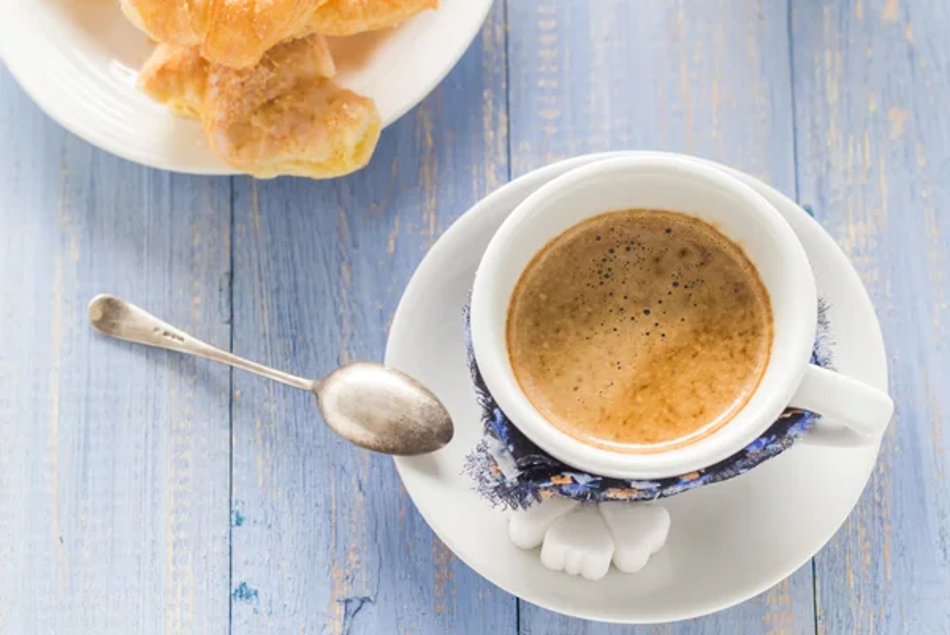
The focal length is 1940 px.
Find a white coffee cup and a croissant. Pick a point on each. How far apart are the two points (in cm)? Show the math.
White coffee cup: pixel (730, 222), depth ≈ 54.0 cm
Croissant: pixel (269, 108), depth ≈ 59.1 cm
Difference across the image ≈ 13.9 cm
Depth difference = 59.1 - 54.0 = 5.1 cm
Straight-line distance = sqrt(difference across the image^2 + depth difference^2) = sqrt(13.9^2 + 5.1^2) = 14.8 cm
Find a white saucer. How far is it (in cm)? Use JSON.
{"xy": [705, 521], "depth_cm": 57.1}
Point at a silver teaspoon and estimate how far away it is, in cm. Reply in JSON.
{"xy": [339, 393], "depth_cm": 58.9}
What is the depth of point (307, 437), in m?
0.62
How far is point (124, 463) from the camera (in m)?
0.62
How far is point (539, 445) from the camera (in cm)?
52.4
